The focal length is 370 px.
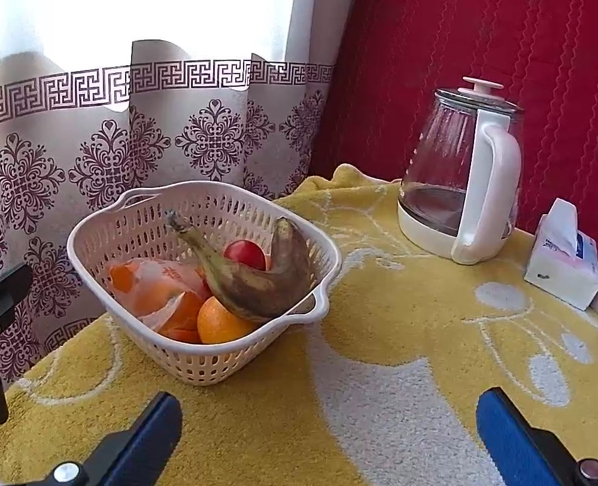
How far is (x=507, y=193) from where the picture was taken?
294 millimetres

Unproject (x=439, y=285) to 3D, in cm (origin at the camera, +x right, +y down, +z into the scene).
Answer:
(13.6, 4.0, 33.8)

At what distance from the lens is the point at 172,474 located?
0.16 meters

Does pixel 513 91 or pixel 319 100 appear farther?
pixel 319 100

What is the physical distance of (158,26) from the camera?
1.604 feet

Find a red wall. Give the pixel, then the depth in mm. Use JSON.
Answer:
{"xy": [571, 42], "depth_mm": 578}

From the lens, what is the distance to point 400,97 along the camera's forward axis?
2.732 ft

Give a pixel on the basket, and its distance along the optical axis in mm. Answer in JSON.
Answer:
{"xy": [134, 227], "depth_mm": 274}

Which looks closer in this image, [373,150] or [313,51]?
[313,51]

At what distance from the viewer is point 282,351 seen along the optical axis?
252mm

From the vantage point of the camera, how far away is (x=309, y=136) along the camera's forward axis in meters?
0.93

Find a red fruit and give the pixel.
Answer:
(246, 255)

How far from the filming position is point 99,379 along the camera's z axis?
20.3 cm

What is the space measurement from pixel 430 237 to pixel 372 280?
0.379ft

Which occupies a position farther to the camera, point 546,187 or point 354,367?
point 546,187

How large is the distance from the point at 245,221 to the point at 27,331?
0.35 metres

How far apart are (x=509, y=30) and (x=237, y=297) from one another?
2.881 ft

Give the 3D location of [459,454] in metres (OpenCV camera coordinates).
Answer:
(0.099, 0.131, 0.186)

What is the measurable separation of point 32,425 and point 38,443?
1.5 cm

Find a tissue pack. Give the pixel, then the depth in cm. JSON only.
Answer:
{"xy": [562, 258], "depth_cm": 33.6}

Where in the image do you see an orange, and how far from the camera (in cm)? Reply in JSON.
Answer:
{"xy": [221, 324], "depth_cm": 20.7}

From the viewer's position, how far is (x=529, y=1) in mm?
609

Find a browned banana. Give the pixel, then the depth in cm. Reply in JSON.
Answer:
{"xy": [267, 282], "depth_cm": 20.5}
